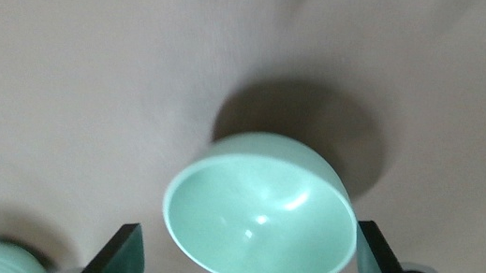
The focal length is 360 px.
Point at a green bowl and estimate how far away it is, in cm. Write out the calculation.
Pixel: (257, 210)
Opposite edges: (205, 268), (328, 163)
Apparent span = √((328 - 205)² + (268 - 163)²) = 162 px
Physical span ≈ 11.8 cm
Distance from the camera = focal length × physical span / apparent span = 360 × 11.8 / 162 = 26.2 cm
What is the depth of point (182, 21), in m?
0.236
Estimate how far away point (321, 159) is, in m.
0.255
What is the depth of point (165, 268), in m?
0.374
